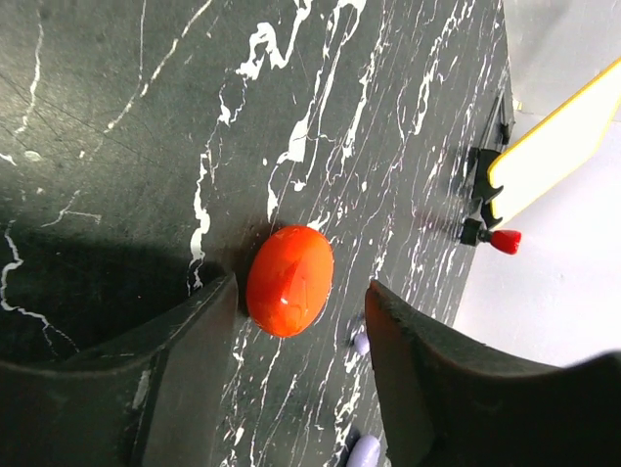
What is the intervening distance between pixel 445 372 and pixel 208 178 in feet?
0.313

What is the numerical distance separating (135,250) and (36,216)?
29mm

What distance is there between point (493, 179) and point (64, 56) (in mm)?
501

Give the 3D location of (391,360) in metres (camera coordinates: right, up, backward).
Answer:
(0.022, -0.035, -0.104)

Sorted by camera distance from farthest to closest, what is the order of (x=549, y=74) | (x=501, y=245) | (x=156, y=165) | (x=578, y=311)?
(x=578, y=311) > (x=549, y=74) > (x=501, y=245) > (x=156, y=165)

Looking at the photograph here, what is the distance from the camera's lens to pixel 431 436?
2.81 inches

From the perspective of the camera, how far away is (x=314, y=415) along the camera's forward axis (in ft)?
0.872

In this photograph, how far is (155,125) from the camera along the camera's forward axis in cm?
10.7

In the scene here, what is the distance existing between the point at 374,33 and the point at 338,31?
0.121 feet

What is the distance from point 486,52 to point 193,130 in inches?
16.07

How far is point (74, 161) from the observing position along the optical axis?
9.1cm

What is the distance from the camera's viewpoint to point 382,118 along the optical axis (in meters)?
0.234

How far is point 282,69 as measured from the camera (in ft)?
0.479

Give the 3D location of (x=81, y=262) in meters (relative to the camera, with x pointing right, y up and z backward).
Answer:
(-0.060, -0.008, -0.099)

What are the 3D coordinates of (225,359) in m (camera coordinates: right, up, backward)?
(-0.030, -0.044, -0.133)

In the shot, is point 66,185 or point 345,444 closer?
point 66,185

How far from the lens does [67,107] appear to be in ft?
0.284

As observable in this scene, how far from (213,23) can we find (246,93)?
25 mm

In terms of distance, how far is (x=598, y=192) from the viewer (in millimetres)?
702

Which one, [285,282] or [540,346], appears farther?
[540,346]

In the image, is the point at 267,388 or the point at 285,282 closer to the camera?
the point at 285,282

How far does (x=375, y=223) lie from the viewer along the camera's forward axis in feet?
0.877

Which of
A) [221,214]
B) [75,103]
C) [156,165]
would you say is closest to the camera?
[75,103]
